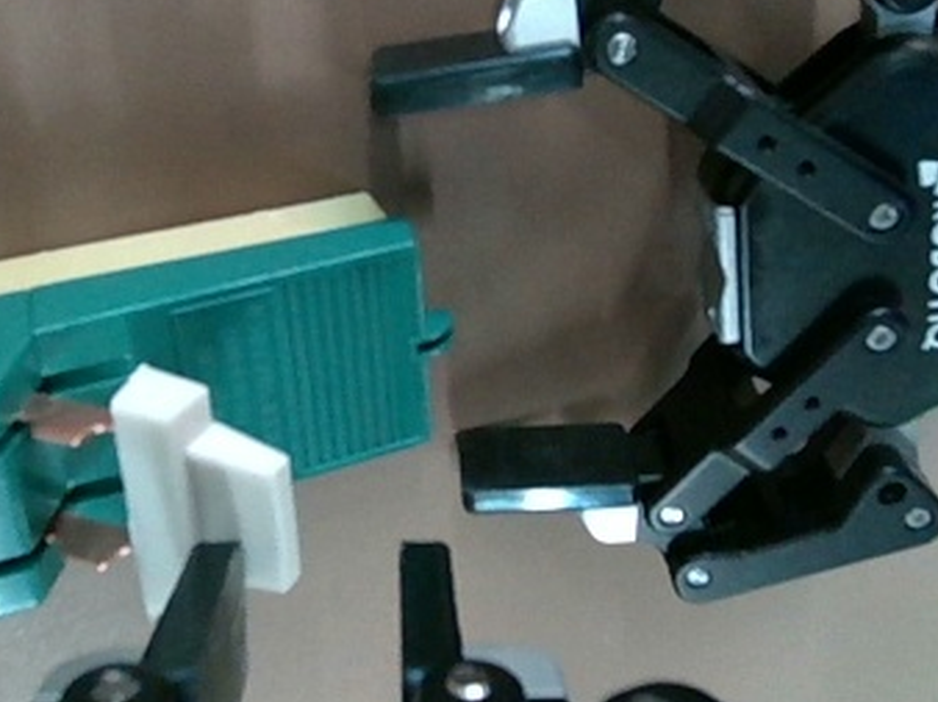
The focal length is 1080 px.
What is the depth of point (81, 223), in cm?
19.8
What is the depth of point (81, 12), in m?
0.186
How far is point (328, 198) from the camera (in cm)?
21.3
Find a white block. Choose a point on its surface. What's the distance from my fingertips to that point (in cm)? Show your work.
Where the fingertips would meet: pixel (321, 617), depth ≈ 16.4 cm
White block: pixel (240, 478), depth ≈ 15.5 cm
Forward = object depth − fingertip depth = 15.5 − 16.4 = -0.9 cm
Right of the fingertips ≈ -1.1 cm
Down from the fingertips ≈ -2.3 cm
Distance = √(forward² + right² + down²) = √((-0.9)² + (-1.1)² + (-2.3)²) = 2.7 cm
